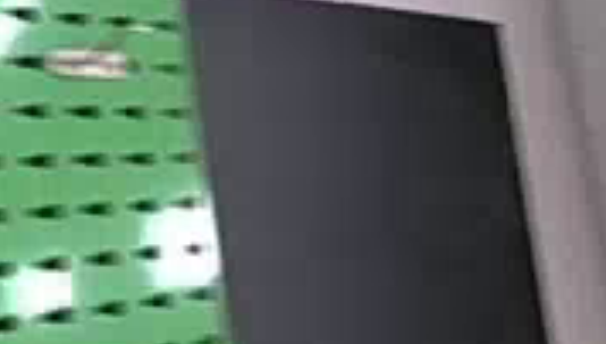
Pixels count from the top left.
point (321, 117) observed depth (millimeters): 996
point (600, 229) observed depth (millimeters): 1362
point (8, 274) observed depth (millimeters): 691
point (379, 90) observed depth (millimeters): 1066
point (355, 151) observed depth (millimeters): 1017
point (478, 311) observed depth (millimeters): 1088
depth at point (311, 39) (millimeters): 1013
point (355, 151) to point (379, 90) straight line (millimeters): 109
